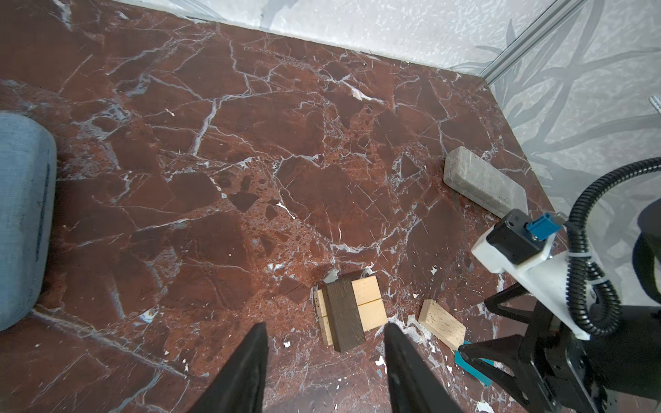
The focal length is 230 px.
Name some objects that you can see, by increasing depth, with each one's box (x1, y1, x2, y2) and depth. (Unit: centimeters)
dark brown wooden block: [322, 278, 365, 352], 22.6 cm
light wooden block: [313, 276, 387, 346], 26.0 cm
light wooden block: [418, 299, 466, 351], 28.7 cm
gray stone block: [443, 147, 528, 218], 38.3 cm

